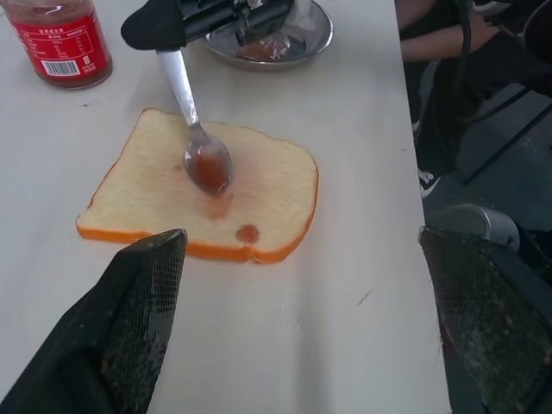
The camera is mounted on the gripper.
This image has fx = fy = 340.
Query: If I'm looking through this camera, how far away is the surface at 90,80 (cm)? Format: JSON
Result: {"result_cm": 27.2}
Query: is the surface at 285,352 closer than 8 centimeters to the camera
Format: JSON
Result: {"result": false}
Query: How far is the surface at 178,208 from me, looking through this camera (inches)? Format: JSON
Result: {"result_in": 8.1}
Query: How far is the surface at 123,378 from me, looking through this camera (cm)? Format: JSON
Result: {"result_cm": 6.1}
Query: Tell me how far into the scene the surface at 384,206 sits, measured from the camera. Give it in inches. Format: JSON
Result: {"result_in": 9.3}
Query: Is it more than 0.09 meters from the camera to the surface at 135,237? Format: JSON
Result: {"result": true}
